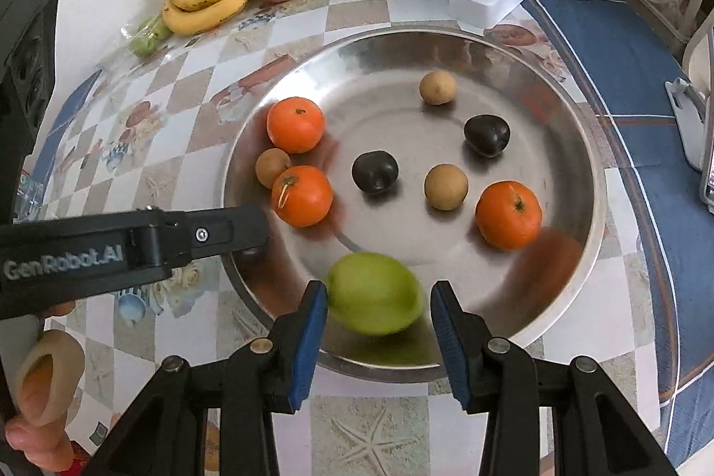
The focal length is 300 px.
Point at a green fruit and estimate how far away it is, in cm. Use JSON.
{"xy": [376, 296], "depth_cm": 12.2}
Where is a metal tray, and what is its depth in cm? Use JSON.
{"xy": [365, 80], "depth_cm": 22.0}
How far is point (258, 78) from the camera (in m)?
0.254
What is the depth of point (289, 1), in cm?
31.4
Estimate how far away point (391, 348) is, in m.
0.131
